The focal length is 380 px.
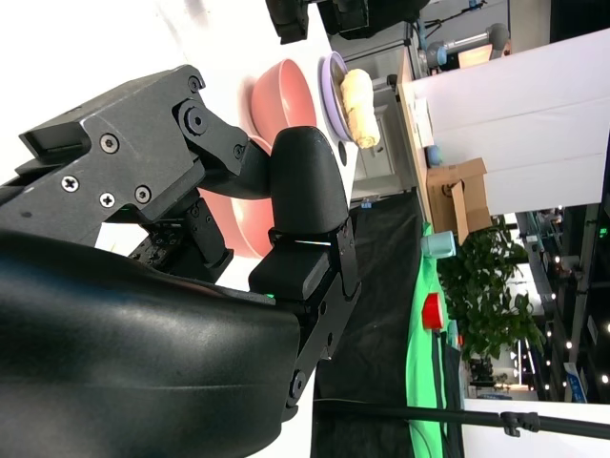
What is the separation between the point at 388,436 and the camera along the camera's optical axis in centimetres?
77.4

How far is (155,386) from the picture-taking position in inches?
2.40

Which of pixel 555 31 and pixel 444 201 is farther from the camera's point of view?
pixel 555 31

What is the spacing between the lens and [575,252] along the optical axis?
493.2cm

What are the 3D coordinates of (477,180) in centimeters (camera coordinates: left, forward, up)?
(-92.7, 204.7, 27.7)

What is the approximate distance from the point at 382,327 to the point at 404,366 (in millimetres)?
108

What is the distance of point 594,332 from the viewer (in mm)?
4628

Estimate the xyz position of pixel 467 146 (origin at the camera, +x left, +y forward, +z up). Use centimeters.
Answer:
(-92.8, 217.2, 49.3)

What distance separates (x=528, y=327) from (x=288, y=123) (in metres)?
3.82

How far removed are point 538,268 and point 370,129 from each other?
5.29 metres

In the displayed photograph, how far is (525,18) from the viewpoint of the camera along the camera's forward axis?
160.92 inches

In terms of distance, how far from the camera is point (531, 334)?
3.52 meters

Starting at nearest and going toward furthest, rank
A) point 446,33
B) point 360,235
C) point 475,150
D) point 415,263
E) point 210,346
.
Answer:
point 210,346 < point 415,263 < point 360,235 < point 475,150 < point 446,33

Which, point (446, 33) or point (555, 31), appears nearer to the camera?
point (446, 33)

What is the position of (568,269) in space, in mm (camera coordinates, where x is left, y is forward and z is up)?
(-3456, 4922, -503)

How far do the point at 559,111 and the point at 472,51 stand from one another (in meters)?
0.67

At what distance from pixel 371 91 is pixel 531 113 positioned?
1.67m

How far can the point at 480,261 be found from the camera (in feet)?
12.15

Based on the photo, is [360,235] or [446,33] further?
[446,33]

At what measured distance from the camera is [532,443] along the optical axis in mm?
1555

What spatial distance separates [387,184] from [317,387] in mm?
1399

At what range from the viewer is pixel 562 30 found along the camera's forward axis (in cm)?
406.7

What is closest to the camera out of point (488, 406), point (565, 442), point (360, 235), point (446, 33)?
point (360, 235)
